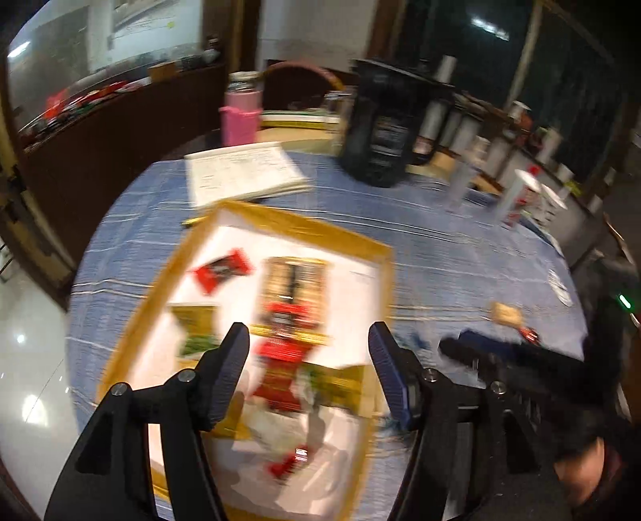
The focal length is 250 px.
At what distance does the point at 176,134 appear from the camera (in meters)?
1.117

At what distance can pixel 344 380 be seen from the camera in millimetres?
198

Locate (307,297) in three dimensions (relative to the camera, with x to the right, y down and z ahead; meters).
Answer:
(-0.001, 0.036, 0.257)

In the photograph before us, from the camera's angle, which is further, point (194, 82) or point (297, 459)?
point (194, 82)

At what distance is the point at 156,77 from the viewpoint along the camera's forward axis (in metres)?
0.792

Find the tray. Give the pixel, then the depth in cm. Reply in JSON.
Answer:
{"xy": [384, 257], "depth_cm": 30.0}

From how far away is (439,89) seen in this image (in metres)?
0.318

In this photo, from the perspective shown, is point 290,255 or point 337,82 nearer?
point 290,255

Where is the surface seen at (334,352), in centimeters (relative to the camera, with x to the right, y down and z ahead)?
(2.6, 9.2, 24.3)

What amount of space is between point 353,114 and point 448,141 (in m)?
1.224

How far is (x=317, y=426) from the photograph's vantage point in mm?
192

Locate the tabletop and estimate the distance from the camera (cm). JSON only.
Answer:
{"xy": [460, 249], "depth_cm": 38.6}

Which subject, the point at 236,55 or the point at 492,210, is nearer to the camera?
the point at 492,210

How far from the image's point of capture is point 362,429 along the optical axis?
0.615 feet

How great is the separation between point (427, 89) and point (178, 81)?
4.088ft

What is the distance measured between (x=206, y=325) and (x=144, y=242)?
182 mm

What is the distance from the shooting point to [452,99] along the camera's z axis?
1.112ft

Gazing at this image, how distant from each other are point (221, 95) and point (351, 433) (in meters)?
1.711

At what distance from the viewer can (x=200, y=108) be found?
1166 mm
